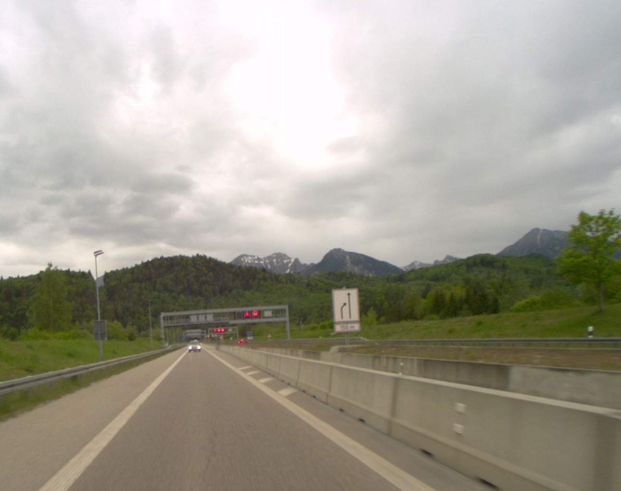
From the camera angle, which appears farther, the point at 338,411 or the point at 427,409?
the point at 338,411

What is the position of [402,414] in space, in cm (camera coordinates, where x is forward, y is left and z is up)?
(650, -129, -243)

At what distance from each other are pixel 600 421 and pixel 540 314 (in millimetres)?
36704

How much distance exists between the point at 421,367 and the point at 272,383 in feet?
17.1

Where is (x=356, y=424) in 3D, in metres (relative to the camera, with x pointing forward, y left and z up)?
(8.00, -0.83, -3.24)

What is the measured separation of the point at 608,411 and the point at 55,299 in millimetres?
58114

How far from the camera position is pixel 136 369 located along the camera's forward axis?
25.1 m

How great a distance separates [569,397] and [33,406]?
38.8ft

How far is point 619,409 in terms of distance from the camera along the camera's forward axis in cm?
777

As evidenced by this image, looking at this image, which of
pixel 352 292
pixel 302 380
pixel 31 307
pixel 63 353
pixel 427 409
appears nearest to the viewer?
pixel 427 409

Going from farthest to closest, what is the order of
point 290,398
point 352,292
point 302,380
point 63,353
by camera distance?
point 63,353, point 352,292, point 302,380, point 290,398

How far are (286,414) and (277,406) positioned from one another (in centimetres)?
118

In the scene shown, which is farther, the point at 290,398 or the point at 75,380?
the point at 75,380

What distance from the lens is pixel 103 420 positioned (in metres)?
8.31

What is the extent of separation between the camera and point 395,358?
15351mm

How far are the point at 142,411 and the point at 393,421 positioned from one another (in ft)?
19.8

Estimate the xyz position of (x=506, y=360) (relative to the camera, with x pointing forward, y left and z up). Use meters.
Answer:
(11.88, -4.58, -2.88)

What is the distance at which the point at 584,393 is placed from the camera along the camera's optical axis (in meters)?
8.41

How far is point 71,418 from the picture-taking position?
850cm

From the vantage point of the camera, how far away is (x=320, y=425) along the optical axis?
8087mm

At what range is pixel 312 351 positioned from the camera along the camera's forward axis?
25.1 m

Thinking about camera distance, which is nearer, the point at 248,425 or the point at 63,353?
the point at 248,425

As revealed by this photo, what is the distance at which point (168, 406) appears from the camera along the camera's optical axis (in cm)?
1022
